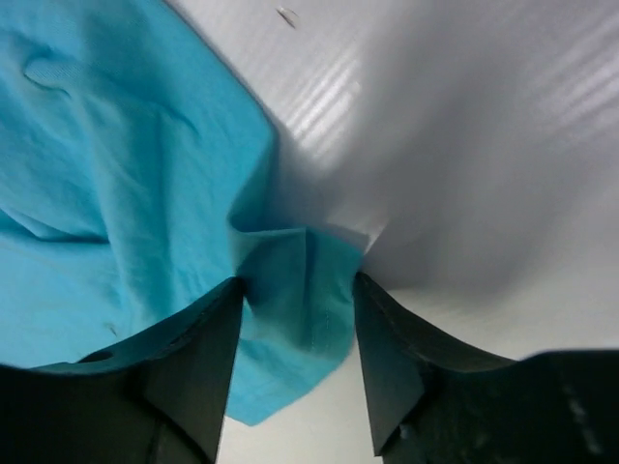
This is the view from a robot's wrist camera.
Which is closest to the camera between the shirt at x=116, y=174 and the spot at pixel x=376, y=154?
the spot at pixel x=376, y=154

farther from camera: the spot at pixel x=13, y=308 or the spot at pixel x=34, y=148?
the spot at pixel x=13, y=308

What depth does the camera see the spot at pixel x=534, y=99 at? Report lengths in centimeters. No need to be exact. Don't use digits.
ten centimetres

Straight-line distance, the spot at pixel x=534, y=99 to the shirt at x=116, y=174? Report lengths in centimeters. No need to be exact. Don't use digits.
fourteen centimetres

How much is the distance from the spot at pixel x=34, y=148 to the spot at pixel x=241, y=78? Report lengths in centimeters. No need to be exact. Don't use digits.
ten centimetres

